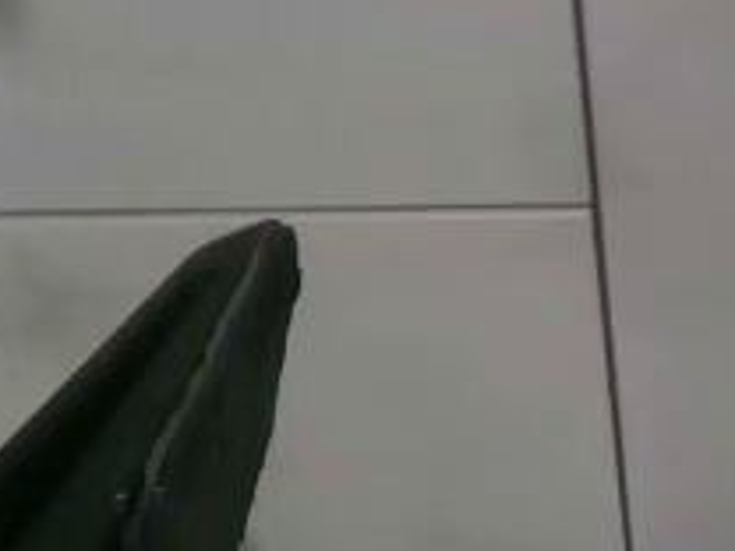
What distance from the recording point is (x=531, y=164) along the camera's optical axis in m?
0.317

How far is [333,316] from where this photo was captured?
36.8 centimetres

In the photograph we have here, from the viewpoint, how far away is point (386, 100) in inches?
12.26

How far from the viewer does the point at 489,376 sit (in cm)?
37.6

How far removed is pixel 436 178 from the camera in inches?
12.82

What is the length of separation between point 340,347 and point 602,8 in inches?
5.77

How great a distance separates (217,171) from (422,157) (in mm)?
58

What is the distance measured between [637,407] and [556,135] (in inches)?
4.41

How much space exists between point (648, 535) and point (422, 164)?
0.601 ft

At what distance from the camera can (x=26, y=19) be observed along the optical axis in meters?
0.316

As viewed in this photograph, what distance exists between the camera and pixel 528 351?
365 millimetres

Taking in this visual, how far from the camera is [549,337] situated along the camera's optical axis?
360 mm

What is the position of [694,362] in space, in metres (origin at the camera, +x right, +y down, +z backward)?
(0.104, 0.028, -0.356)

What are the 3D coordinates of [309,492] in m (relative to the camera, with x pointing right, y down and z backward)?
(-0.019, 0.078, -0.432)

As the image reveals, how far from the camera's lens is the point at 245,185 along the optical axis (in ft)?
1.114

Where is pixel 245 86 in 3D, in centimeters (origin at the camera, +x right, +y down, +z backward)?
(-3.0, -4.9, -31.7)
